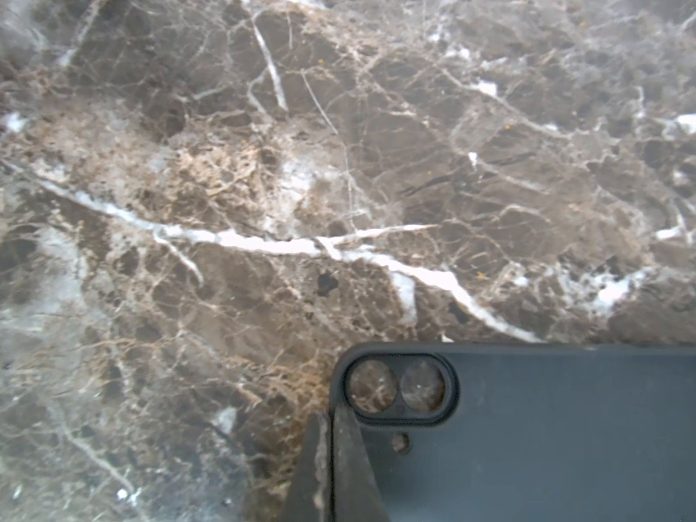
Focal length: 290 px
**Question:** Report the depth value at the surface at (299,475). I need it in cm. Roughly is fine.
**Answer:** 7 cm

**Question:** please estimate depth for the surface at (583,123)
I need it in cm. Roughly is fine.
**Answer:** 13 cm

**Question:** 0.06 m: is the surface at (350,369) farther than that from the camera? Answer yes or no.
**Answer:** yes

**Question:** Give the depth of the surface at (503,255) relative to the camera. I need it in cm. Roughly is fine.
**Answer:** 12 cm

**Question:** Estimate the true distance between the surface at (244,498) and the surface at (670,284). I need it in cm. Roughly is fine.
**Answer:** 18 cm

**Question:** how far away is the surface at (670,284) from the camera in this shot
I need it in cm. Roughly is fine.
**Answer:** 12 cm

